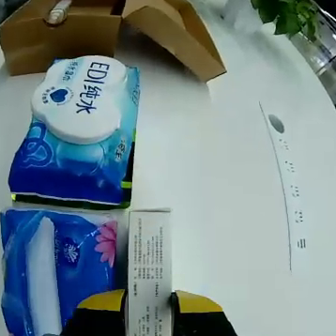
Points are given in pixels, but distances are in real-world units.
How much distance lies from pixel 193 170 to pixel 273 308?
216 millimetres

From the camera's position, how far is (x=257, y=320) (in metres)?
0.175

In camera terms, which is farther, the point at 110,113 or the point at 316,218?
the point at 316,218

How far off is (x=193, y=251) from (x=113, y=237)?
93mm

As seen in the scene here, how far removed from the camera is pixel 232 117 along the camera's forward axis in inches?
11.22

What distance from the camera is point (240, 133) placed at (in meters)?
0.276

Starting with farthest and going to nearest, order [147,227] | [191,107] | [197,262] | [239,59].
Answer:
[239,59], [191,107], [197,262], [147,227]

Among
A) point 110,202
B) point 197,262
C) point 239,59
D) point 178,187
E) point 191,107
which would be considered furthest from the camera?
point 239,59

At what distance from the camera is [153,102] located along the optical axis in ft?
0.801

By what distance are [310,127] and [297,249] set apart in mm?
318

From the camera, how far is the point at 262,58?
458 millimetres

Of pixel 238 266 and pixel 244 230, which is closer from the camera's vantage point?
pixel 238 266

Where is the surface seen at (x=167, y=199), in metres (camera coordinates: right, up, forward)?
(0.000, -0.032, 0.198)

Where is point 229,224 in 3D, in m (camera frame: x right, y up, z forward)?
(0.071, -0.062, 0.211)

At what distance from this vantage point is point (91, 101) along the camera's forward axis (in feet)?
0.444

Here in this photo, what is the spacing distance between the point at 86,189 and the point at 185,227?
0.347 ft

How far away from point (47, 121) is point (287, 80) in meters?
0.603

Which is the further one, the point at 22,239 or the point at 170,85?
the point at 170,85

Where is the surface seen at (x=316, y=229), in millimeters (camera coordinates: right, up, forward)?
(272, -95, 272)

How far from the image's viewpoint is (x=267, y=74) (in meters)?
0.414

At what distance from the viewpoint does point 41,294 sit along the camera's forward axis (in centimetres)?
8.0

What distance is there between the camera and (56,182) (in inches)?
5.04

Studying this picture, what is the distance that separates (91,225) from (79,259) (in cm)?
2.4
